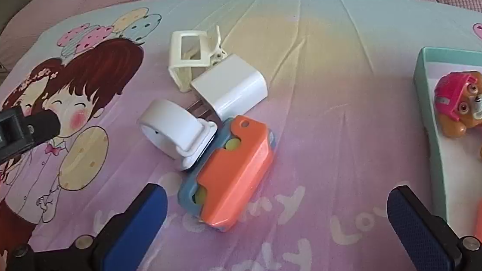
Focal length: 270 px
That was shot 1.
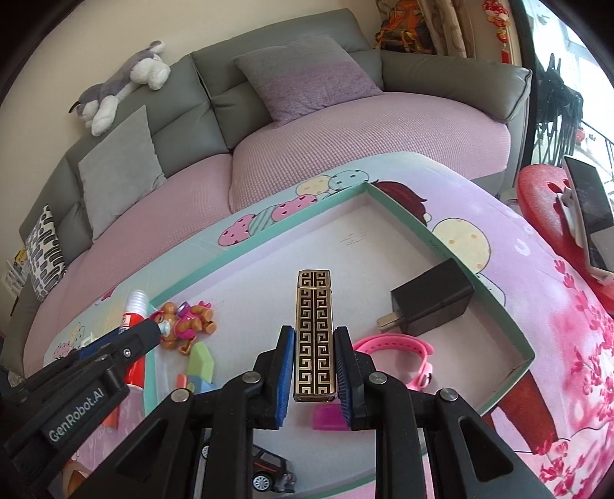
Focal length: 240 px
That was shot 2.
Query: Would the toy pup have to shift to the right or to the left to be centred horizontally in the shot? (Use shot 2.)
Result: right
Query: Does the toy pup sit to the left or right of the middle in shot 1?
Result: right
